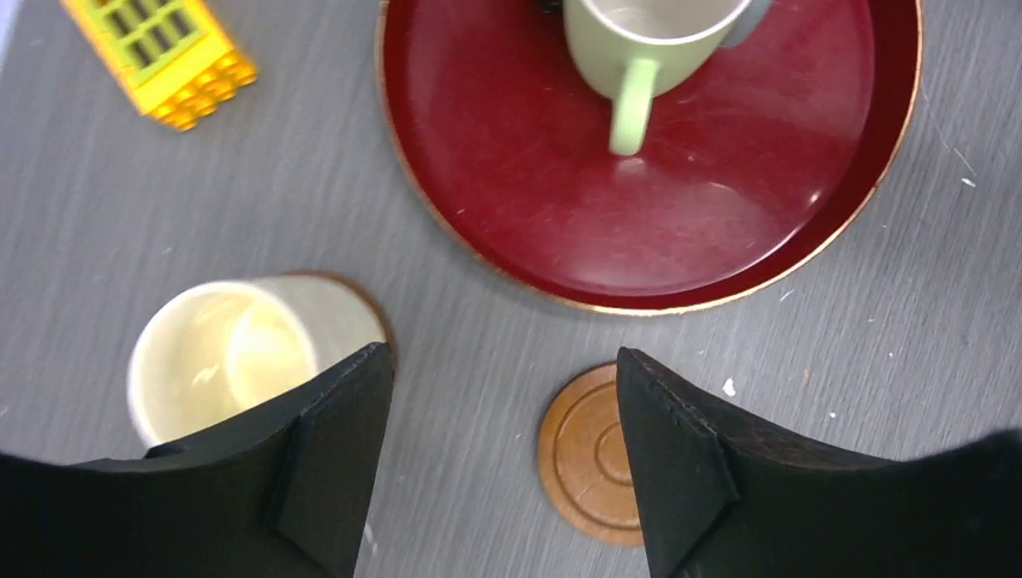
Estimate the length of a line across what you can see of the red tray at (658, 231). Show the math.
Real size ≈ 27.4 cm
Edge pixels: (399, 157), (892, 157)
Size in pixels = 892 - 399 = 493 px
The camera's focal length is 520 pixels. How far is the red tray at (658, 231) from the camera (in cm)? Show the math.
Distance from the camera = focal length × real size / size in pixels = 520 × 27.4 / 493 = 28.9 cm
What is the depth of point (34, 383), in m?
0.336
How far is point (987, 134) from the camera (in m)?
0.305
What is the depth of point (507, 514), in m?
0.321
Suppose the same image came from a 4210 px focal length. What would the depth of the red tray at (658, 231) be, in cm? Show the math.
Distance from the camera = focal length × real size / size in pixels = 4210 × 27.4 / 493 = 234.0 cm
